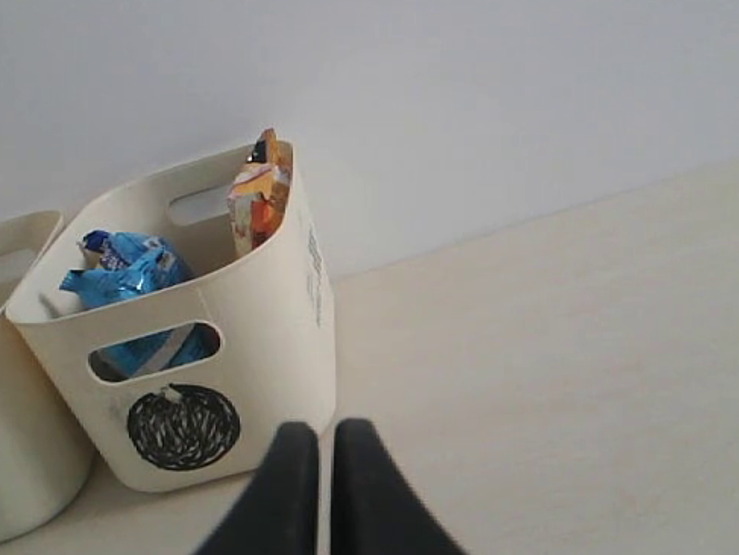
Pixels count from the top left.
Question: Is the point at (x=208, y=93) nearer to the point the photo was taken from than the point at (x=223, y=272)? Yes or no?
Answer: No

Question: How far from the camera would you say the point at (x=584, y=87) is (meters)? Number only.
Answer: 0.616

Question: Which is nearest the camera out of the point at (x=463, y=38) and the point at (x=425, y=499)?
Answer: point at (x=425, y=499)

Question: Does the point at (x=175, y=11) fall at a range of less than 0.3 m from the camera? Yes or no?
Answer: No

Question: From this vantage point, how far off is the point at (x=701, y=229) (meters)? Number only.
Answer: 0.576

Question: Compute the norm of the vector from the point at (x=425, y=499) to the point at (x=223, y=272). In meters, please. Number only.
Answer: 0.166

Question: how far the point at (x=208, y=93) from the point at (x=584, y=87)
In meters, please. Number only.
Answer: 0.302

